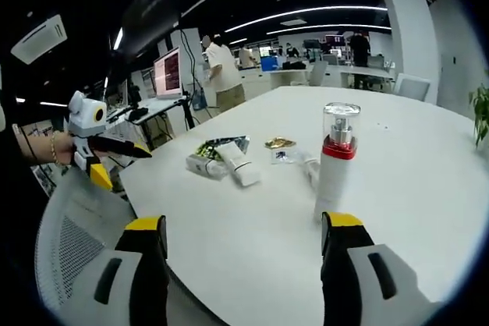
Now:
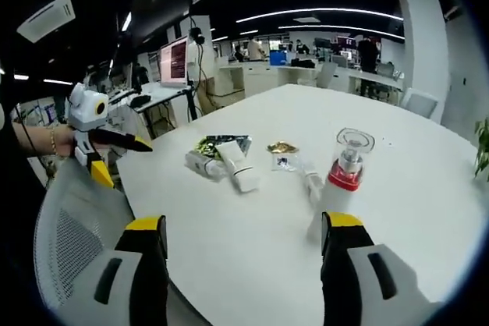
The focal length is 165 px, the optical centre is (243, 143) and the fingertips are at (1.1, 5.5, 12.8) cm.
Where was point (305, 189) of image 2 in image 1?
[306, 176]
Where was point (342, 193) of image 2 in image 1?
[338, 162]
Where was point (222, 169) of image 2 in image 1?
[223, 168]
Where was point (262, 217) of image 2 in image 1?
[265, 208]
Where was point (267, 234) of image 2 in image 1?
[271, 222]
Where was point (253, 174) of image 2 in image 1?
[253, 169]
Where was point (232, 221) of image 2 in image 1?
[236, 215]
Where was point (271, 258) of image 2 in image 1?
[275, 245]
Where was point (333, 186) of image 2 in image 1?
[328, 157]
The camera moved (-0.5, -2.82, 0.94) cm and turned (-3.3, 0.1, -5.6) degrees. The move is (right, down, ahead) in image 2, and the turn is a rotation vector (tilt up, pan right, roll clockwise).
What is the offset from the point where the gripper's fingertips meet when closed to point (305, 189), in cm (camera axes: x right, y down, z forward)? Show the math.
Same point in image 1: (306, 176)
Lens distortion: small
Corrected for the turn = (306, 176) rotated by (3.3, -0.1, 5.6) degrees = (302, 172)
Parallax in y = 172 − 189 = -17 px
Pixels from centre = 172 − 143 = 29 px
Depth = (focal length × move down − pixels from centre × move ahead) / parallax = (165 × (-2.82) − 29 × 0.94) / (-17) = (-465.3 − 27.26) / (-17) = -492.56 / (-17) = 29.0 cm
Right of the camera ≈ 11.8 cm
Down from the camera ≈ 8.6 cm
Offset = (right, down, depth) − fingertips = (11.8, 8.6, 29.0) − (1.1, 5.5, 12.8) = (10.7, 3.1, 16.2) cm
Between the fingers? no
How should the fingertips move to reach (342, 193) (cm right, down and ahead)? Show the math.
Same point in image 1: (338, 162)
Lens distortion: too large to triangulate
Estimated depth ≈ 14.1 cm
Right of the camera ≈ 10.1 cm
Down from the camera ≈ 5.0 cm
Offset = (right, down, depth) − fingertips = (10.1, 5.0, 14.1) − (1.1, 5.5, 12.8) = (9.0, -0.5, 1.3) cm
Between the fingers? no
